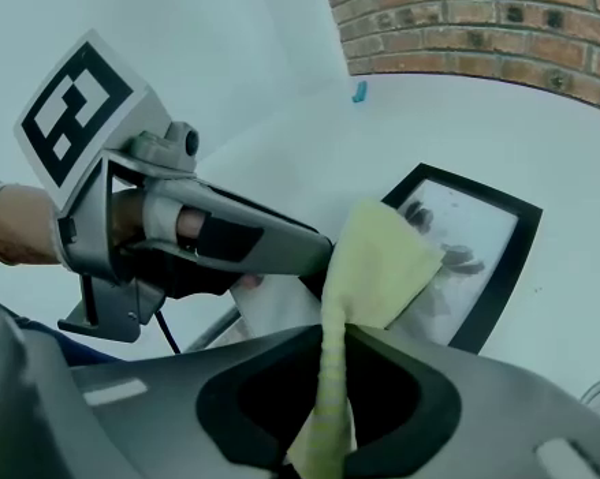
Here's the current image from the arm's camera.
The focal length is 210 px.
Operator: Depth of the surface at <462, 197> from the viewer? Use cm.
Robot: 12.8 centimetres.
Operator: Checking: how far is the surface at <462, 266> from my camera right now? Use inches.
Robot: 4.0 inches.
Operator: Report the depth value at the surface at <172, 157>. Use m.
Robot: 0.111 metres.
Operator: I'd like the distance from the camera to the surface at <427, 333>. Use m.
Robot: 0.093 metres.
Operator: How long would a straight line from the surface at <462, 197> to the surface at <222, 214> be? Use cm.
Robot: 16.8 centimetres.
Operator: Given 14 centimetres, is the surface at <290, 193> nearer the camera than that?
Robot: No.
